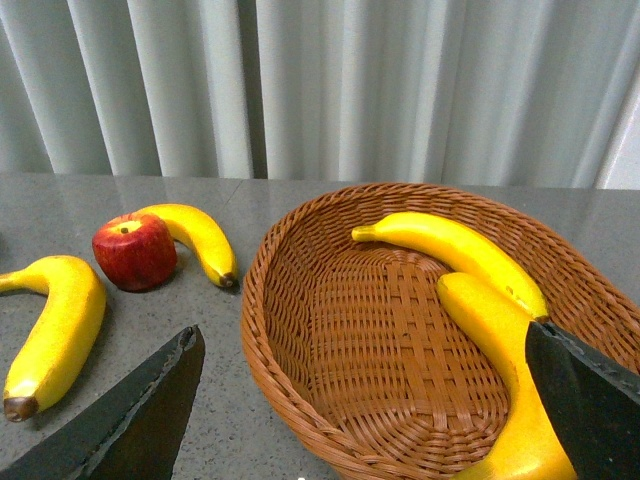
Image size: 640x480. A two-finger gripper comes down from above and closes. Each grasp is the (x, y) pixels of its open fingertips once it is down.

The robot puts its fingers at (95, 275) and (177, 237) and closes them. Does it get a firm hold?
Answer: Yes

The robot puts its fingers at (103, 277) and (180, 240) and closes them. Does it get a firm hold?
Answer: Yes

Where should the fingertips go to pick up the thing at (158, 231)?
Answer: [[84, 266], [185, 243]]

